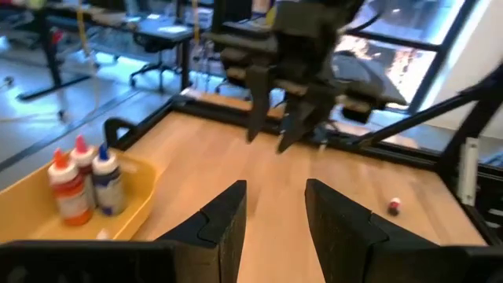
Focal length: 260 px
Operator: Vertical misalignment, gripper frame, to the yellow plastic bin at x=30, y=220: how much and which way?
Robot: In the wrist camera image, the vertical offset of the yellow plastic bin at x=30, y=220 from the gripper's pointing line is 0.152 m down.
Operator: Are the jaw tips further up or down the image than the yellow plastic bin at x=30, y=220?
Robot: In the image, the jaw tips appear further up.
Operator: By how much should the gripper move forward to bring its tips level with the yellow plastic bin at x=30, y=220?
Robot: Along the tool axis, the yellow plastic bin at x=30, y=220 sits beyond the tool tip by 0.178 m.
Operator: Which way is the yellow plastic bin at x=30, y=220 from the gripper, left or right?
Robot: The side of the gripper that the yellow plastic bin at x=30, y=220 is on is the left.
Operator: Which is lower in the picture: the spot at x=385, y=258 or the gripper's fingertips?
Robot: In the picture, the spot at x=385, y=258 appears lower than the gripper's fingertips.
